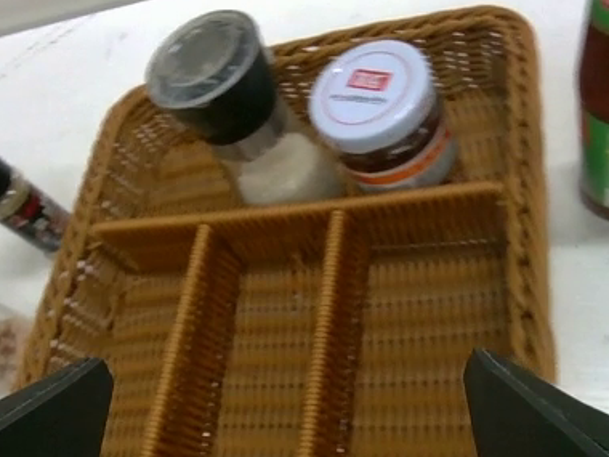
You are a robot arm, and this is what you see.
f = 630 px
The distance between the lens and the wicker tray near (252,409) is 36.1 cm.
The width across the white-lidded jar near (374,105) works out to 5.9 cm.
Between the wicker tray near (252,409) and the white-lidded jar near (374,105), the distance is 18.0 cm.
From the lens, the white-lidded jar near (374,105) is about 30.0 cm away.
